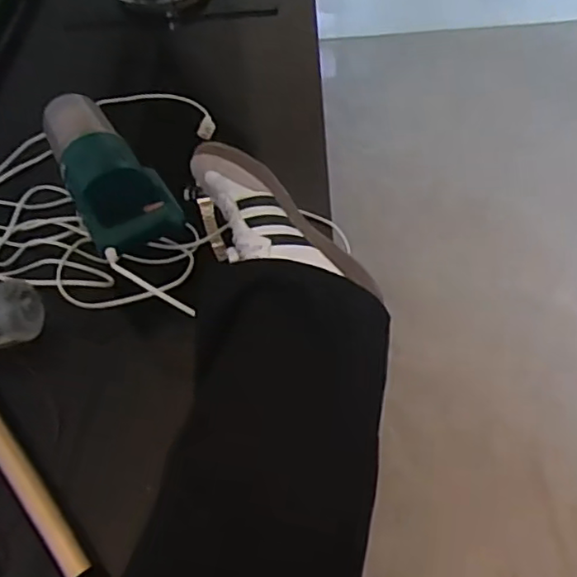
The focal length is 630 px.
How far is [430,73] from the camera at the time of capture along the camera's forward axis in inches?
90.34

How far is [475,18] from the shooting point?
7.703 feet

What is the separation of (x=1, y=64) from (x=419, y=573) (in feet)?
4.304

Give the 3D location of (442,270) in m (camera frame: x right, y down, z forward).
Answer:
(0.411, -0.048, 1.681)

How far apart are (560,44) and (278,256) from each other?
2243 mm

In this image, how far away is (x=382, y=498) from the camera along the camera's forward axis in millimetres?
1205

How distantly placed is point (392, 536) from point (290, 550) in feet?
2.312

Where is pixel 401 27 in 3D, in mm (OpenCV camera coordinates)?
(415, -958, 2305)

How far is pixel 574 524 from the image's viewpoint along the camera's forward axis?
1.301 meters

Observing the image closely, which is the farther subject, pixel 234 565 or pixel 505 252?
pixel 505 252

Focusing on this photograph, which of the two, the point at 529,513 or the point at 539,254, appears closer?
the point at 529,513

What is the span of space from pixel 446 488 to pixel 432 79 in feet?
5.115

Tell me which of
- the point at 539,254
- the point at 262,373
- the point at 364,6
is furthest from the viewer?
the point at 364,6

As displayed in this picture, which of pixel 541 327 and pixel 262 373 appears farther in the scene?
pixel 541 327

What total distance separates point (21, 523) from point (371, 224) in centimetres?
125.0

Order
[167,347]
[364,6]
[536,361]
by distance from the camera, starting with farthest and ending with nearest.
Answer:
[364,6]
[536,361]
[167,347]

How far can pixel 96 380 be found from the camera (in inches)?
30.20

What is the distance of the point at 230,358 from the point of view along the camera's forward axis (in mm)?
604

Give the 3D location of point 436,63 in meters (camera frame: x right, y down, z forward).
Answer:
(0.543, -0.826, 2.309)

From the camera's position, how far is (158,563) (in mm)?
476

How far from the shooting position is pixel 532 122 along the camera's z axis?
2.198m

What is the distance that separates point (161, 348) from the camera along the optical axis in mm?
839

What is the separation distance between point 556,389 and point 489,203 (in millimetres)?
560
